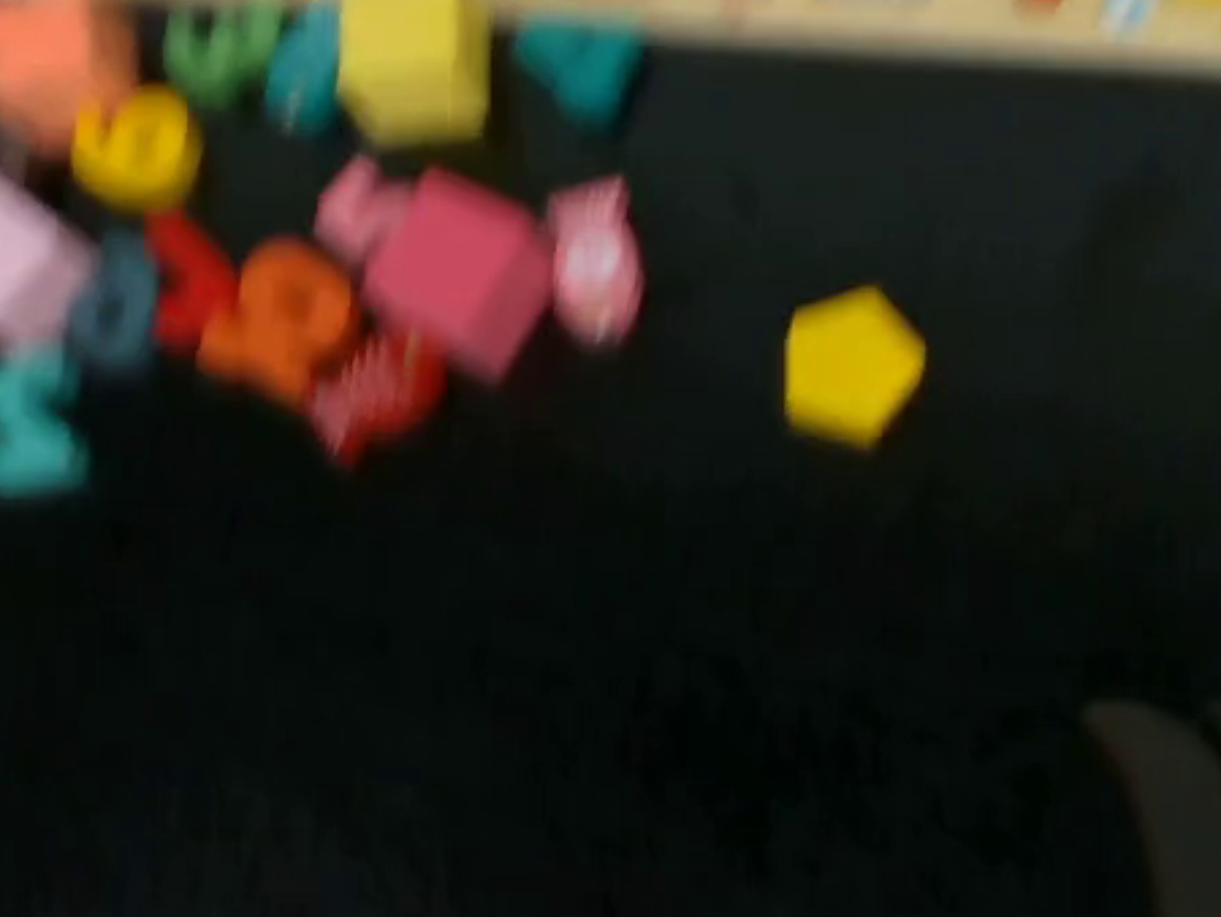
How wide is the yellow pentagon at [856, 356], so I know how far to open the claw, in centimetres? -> 3.3 cm
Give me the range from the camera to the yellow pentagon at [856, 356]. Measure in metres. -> 0.417 m
